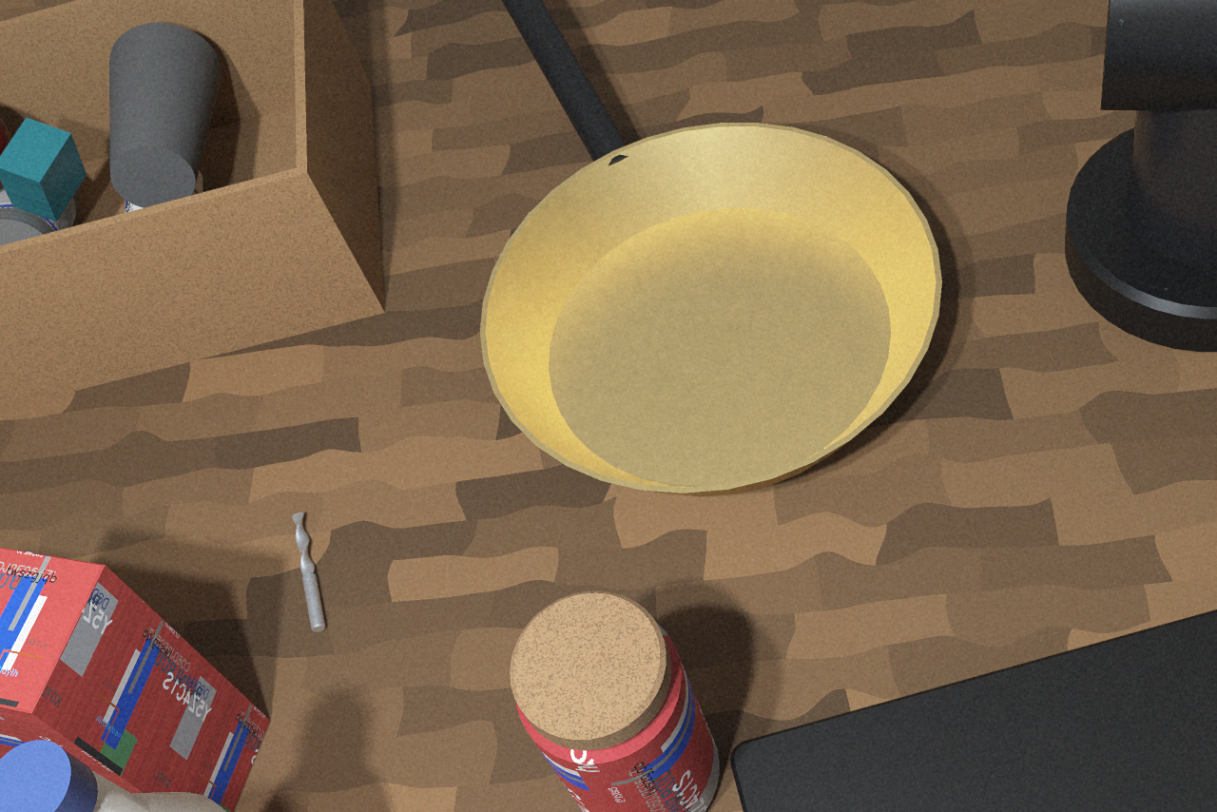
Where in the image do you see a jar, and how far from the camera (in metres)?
(613, 707), 0.541 metres

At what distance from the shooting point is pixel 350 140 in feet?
2.837

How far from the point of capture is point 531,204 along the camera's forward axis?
87.0cm

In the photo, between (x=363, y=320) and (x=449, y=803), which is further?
(x=363, y=320)

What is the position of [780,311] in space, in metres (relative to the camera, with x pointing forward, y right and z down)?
(0.781, 0.093, -0.051)

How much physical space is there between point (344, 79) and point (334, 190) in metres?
0.124

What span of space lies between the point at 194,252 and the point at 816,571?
37.4 cm

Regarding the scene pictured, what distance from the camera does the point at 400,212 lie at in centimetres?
89.0

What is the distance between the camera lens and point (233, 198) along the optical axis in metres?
0.757

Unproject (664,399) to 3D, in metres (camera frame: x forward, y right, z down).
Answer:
(0.764, 0.029, -0.003)

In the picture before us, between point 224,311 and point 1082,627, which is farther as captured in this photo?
point 224,311

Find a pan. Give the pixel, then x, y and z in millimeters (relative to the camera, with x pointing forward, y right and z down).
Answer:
[705, 298], at (797, 53, -59)

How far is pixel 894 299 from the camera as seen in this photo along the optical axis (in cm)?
76.2

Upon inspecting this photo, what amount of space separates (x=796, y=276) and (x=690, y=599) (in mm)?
199

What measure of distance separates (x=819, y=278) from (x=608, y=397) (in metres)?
0.133

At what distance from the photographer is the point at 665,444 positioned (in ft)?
2.456

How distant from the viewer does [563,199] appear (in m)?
0.811

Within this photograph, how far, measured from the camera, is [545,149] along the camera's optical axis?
893 mm

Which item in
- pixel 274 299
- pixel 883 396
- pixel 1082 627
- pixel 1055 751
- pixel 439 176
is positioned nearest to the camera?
pixel 1055 751
